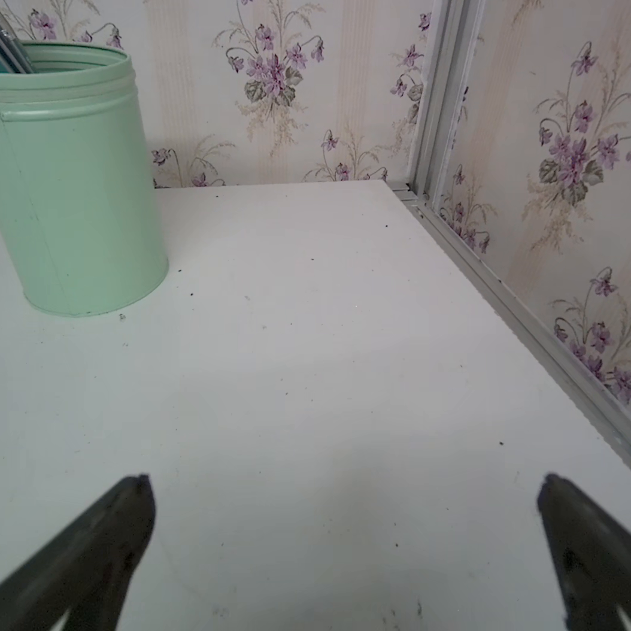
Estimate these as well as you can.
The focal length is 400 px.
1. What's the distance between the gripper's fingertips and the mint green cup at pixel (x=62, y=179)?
~250 millimetres.
